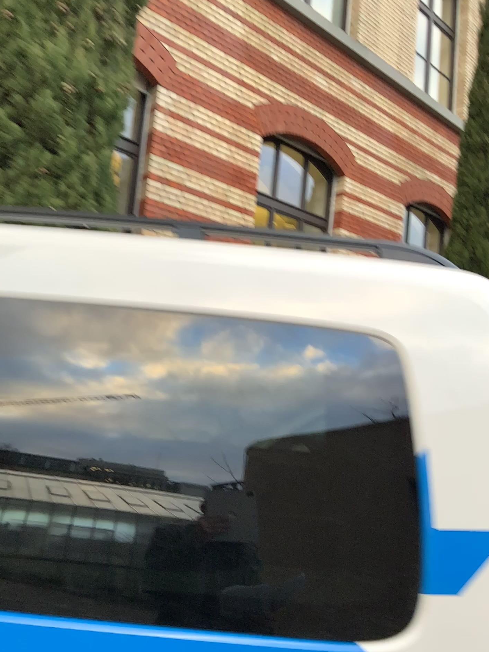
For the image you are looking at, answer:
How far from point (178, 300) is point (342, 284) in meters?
0.32

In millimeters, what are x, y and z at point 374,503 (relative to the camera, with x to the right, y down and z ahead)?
(221, 302, 947)

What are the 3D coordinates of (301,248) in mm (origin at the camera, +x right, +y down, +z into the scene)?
(122, -167, 1189)

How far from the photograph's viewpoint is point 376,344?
3.48 feet

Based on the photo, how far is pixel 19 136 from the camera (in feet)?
11.2

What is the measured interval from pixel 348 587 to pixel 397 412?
0.30m

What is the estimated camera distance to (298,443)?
98cm

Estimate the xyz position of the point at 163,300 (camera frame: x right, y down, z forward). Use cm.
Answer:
(-16, -5, 106)

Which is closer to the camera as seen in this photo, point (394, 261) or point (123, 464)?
point (123, 464)

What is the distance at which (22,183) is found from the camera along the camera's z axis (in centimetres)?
343

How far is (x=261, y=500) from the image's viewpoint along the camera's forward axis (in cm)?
93

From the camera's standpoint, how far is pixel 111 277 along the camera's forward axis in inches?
43.0

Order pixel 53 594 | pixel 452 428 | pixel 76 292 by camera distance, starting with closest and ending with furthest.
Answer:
pixel 53 594 < pixel 452 428 < pixel 76 292

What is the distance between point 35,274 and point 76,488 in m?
0.43

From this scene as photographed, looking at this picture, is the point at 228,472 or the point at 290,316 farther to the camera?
the point at 290,316

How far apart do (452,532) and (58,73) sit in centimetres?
355

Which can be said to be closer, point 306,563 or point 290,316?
point 306,563

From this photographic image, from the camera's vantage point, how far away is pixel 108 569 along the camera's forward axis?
0.94 m

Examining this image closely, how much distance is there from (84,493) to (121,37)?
144 inches

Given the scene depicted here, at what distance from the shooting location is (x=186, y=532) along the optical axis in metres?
0.92

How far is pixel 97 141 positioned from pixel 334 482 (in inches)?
127

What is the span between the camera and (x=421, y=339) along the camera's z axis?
3.38 ft

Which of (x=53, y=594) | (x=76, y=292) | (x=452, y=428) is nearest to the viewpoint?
(x=53, y=594)
